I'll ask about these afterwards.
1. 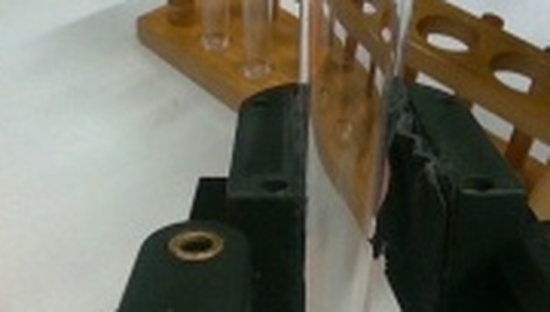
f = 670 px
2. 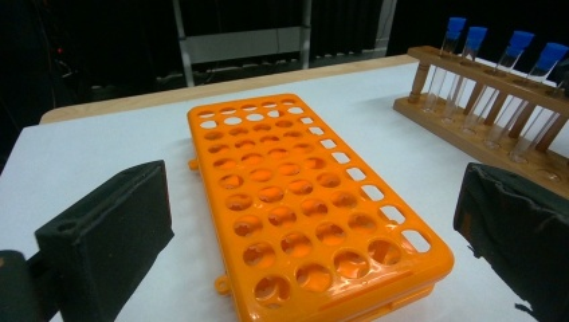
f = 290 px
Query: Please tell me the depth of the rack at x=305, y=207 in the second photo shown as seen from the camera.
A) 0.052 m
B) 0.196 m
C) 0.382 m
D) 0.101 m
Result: B
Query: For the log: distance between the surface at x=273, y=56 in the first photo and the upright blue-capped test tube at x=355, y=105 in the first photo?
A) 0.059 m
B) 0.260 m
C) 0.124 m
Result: B
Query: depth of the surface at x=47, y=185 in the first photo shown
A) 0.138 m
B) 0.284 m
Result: B
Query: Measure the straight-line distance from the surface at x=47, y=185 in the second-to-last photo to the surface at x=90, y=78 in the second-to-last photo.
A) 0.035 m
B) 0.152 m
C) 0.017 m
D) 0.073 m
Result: D
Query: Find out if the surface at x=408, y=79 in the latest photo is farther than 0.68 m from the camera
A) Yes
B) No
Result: B
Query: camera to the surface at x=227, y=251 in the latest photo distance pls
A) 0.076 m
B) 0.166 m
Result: B
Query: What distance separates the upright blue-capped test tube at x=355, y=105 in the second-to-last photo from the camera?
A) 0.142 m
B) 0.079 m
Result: B
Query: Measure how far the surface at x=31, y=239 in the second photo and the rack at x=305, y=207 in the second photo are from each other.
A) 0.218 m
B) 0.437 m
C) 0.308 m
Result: A
